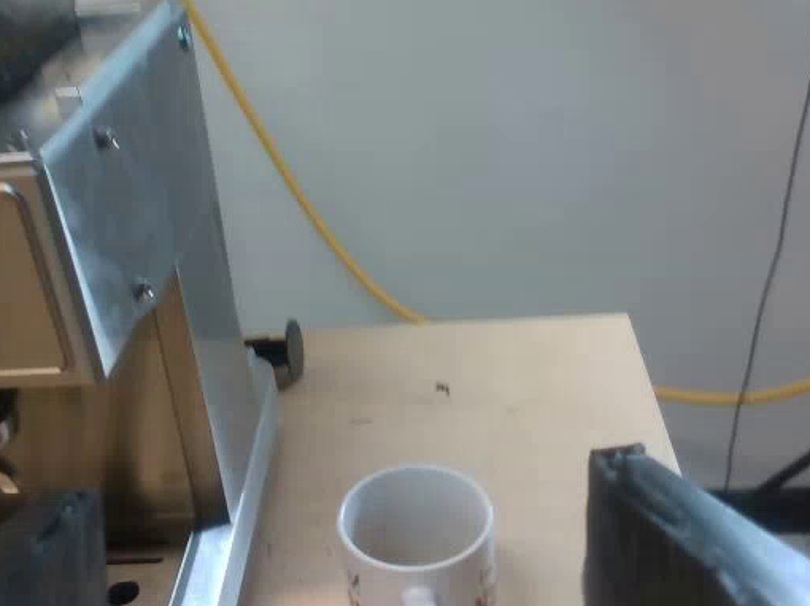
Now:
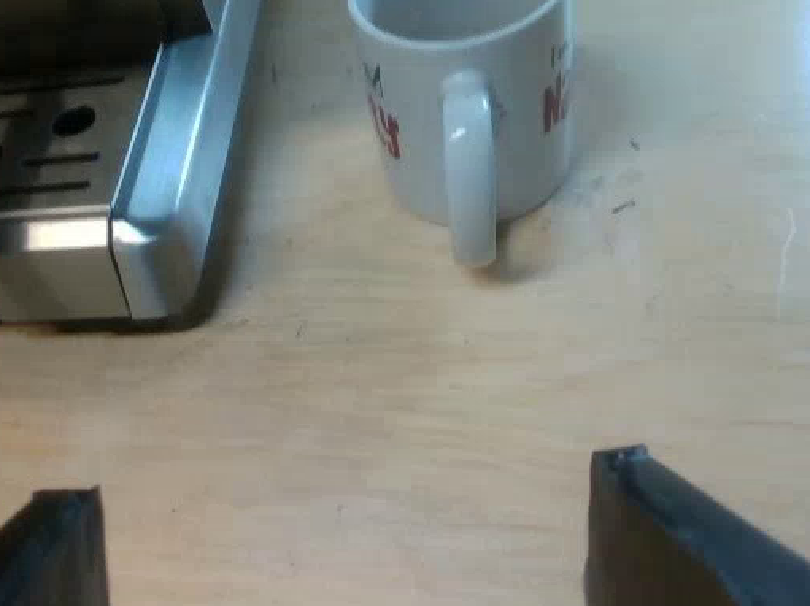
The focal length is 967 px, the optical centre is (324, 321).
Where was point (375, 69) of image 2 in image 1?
[355, 575]
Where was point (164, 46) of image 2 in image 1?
[193, 534]
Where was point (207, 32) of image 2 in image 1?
[226, 523]
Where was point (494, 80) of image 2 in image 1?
[440, 593]
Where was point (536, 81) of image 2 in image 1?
[469, 594]
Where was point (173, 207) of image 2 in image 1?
out of view
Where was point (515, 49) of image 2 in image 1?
[454, 574]
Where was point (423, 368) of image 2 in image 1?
out of view
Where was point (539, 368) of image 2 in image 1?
out of view
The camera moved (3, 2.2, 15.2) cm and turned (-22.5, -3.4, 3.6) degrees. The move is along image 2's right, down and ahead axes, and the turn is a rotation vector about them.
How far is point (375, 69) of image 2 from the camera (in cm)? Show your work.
Same point in image 1: (355, 575)
Lens distortion: small
Without the rotation = (355, 575) rotated by (22.5, 3.4, -3.6) degrees = (416, 185)
Shift in y = 185 - 69 = 116 px
Pixels from centre = 185 - 321 = -136 px
Depth = (focal length × move down - pixels from centre × move ahead) / shift = (967 × 2.2 - (-136) × 15.2) / 116 = (2127.4 - (-2067.2)) / 116 = 4194.6 / 116 = 36.2 cm
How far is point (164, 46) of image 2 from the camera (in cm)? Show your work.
Same point in image 1: (193, 534)
Lens distortion: small
Without the rotation = (193, 534) rotated by (22.5, 3.4, -3.6) degrees = (254, 155)
Shift in y = 155 - 46 = 109 px
Pixels from centre = 155 - 321 = -166 px
Depth = (focal length × move down - pixels from centre × move ahead) / shift = (967 × 2.2 - (-166) × 15.2) / 109 = (2127.4 - (-2523.2)) / 109 = 4650.6 / 109 = 42.7 cm
